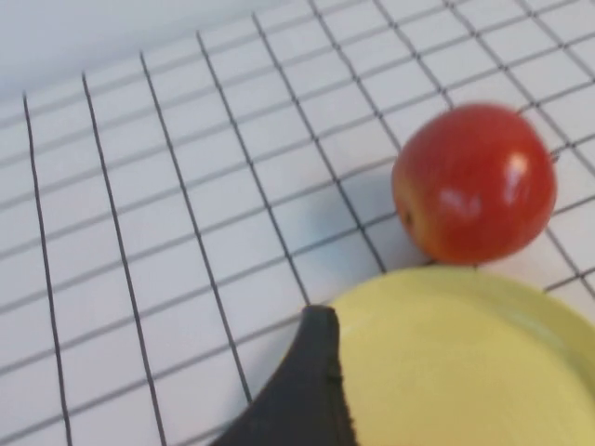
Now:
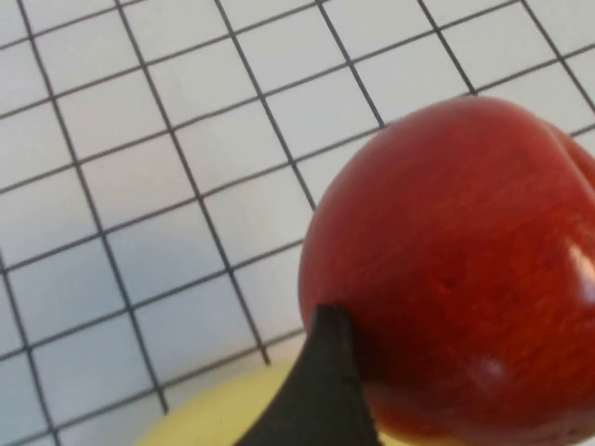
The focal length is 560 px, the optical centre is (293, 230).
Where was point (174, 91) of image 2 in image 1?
[315, 116]
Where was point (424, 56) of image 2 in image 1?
[496, 82]
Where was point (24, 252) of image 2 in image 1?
[212, 218]
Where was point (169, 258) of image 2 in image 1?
[317, 218]
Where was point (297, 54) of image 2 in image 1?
[402, 88]
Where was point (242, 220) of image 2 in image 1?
[369, 190]
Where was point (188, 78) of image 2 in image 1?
[325, 108]
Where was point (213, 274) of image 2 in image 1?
[350, 226]
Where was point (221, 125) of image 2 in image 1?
[350, 134]
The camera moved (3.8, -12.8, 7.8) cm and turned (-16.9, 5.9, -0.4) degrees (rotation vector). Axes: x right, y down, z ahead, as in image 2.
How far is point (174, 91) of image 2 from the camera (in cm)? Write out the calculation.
Match in image 1: (315, 116)
Lens distortion: small
With the camera's turn undone = (315, 116) rotated by (16.9, -5.9, 0.4) degrees = (258, -73)
Parallax in y = -73 - 91 = -164 px
Pixels from centre = -73 - 230 = -303 px
Depth = (focal length * move down - pixels from centre * move ahead) / parallax = (560 * (-12.8) - (-303) * 7.8) / (-164) = (-7168 - (-2363.4)) / (-164) = -4804.6 / (-164) = 29.3 cm
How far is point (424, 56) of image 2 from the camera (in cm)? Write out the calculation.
Match in image 1: (496, 82)
Lens distortion: small
With the camera's turn undone = (496, 82) rotated by (16.9, -5.9, 0.4) degrees = (456, -105)
Parallax in y = -105 - 56 = -161 px
Pixels from centre = -105 - 230 = -335 px
Depth = (focal length * move down - pixels from centre * move ahead) / parallax = (560 * (-12.8) - (-335) * 7.8) / (-161) = (-7168 - (-2613)) / (-161) = -4555 / (-161) = 28.3 cm
